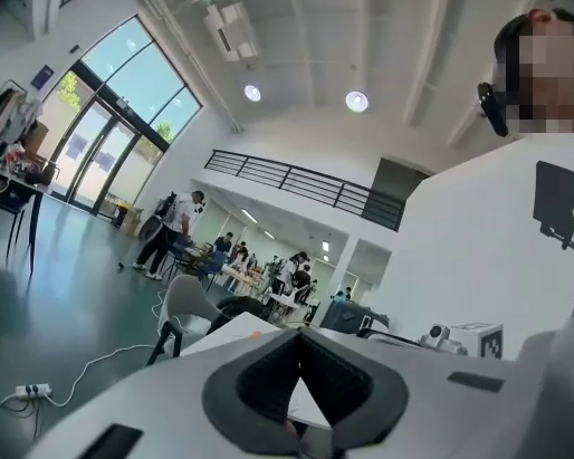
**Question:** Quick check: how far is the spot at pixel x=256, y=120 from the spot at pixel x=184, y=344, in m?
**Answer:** 6.58

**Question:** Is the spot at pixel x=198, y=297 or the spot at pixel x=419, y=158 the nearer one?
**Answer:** spot at pixel x=198, y=297

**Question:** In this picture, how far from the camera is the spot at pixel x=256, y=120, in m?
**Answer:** 5.47

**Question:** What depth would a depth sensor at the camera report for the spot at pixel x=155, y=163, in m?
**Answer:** 4.19

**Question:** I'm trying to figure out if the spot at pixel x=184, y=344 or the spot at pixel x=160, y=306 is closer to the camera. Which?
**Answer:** spot at pixel x=184, y=344

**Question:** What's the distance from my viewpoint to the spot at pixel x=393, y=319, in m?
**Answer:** 1.82

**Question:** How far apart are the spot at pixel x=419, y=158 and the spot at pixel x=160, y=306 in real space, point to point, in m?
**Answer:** 6.20

